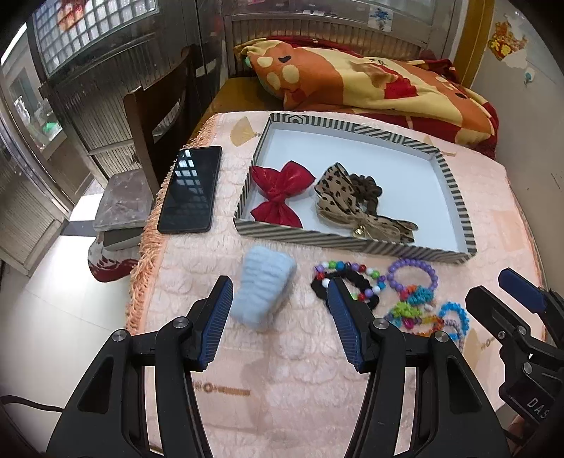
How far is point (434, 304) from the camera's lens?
0.21 meters

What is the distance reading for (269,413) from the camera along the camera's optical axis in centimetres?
15.8

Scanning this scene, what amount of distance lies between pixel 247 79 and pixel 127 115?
1.278 ft

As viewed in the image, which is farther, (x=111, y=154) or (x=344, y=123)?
(x=111, y=154)

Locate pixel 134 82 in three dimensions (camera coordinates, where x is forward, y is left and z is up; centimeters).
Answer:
(50.3, 51.4, 52.7)

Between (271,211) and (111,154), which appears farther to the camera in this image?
(111,154)

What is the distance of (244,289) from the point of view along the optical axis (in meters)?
0.20

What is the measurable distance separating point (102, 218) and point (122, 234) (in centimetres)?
11.1

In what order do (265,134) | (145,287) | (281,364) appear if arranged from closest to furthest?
(281,364) < (145,287) < (265,134)

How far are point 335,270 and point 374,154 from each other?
22.7cm

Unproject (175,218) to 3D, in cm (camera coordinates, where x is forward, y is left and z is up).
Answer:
(26.0, 13.5, 1.7)

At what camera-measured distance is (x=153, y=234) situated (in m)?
0.25

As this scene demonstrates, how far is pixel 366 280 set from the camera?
222 millimetres

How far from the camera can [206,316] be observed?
0.273 feet

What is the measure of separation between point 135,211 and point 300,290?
62.4 cm

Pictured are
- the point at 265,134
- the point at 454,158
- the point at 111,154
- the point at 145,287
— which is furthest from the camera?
the point at 111,154

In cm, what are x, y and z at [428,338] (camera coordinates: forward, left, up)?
(6.6, -6.1, -4.4)

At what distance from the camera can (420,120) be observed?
0.35m

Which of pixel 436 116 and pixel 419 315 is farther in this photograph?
pixel 436 116

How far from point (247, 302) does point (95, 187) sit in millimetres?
1997

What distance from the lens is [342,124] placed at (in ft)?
1.08

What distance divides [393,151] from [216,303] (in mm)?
389

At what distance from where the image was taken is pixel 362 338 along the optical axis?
0.234ft
